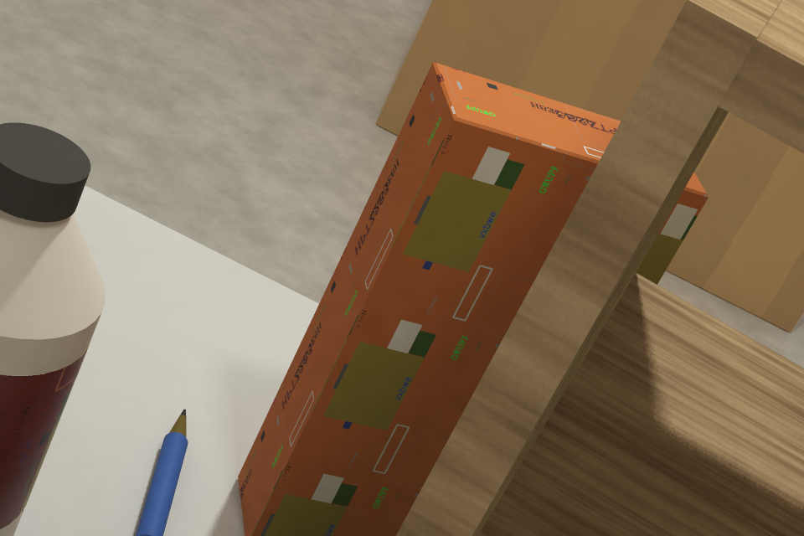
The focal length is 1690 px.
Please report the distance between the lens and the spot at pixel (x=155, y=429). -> Maybe 0.613m.
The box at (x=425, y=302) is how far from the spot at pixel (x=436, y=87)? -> Estimated: 0.068m.
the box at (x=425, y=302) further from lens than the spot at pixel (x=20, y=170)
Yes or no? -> Yes
